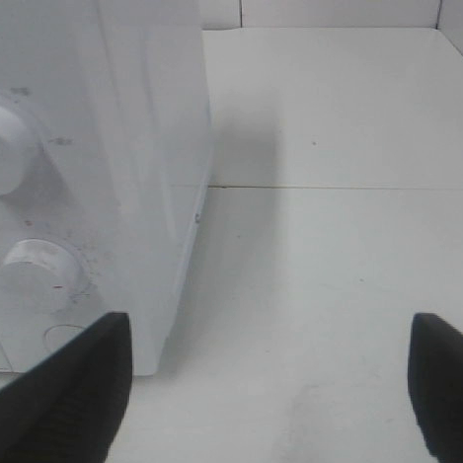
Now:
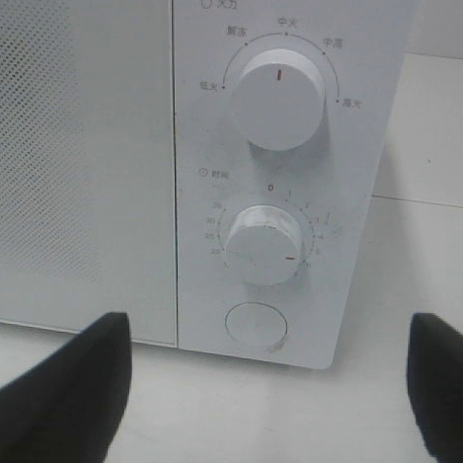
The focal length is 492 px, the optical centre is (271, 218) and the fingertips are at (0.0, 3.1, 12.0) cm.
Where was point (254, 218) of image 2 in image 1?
[13, 255]
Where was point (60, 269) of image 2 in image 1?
out of view
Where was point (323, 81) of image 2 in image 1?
[26, 126]
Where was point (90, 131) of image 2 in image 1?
out of view
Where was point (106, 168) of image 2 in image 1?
out of view
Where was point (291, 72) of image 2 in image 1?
out of view
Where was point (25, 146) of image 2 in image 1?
out of view
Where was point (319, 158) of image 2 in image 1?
[59, 192]
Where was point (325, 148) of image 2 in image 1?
[61, 183]
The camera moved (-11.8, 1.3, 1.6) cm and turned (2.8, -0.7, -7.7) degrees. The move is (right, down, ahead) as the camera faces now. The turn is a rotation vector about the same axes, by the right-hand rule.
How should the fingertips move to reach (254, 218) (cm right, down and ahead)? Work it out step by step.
Same point in image 1: (13, 255)
Lens distortion: small
Corrected for the turn = (13, 255) rotated by (-2.8, 0.7, 7.7) degrees = (16, 244)
Parallax in x = 16 − 254 = -238 px
Pixels from centre = 16 − 271 = -255 px
Depth = (focal length × move right − pixels from centre × move ahead) / parallax = (492 × (-11.8) − (-255) × 1.6) / (-238) = (-5805.6 − (-408)) / (-238) = -5397.6 / (-238) = 22.7 cm
Right of the camera = (x − centre x) × depth / focal length = (254 − 271) × 22.7 / 492 = -0.8 cm
Down from the camera = (y − centre y) × depth / focal length = (218 − 218) × 22.7 / 492 = 0.0 cm
From the fingertips = (right, down, depth) − fingertips = (-0.8, 0.0, 22.7) − (0.0, 3.1, 12.0) = (-0.8, -3.1, 10.7) cm
Between the fingers? no
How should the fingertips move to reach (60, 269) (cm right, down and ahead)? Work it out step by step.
Same point in image 1: out of view, so can't triangulate
Depth by eye ≈ 27.9 cm
Right of the camera = (x − centre x) × depth / focal length = (60 − 271) × 27.9 / 492 = -12.0 cm
Down from the camera = (y − centre y) × depth / focal length = (269 − 218) × 27.9 / 492 = 2.9 cm
From the fingertips = (right, down, depth) − fingertips = (-12.0, 2.9, 27.9) − (0.0, 3.1, 12.0) = (-12.0, -0.2, 15.9) cm
Between the fingers? no
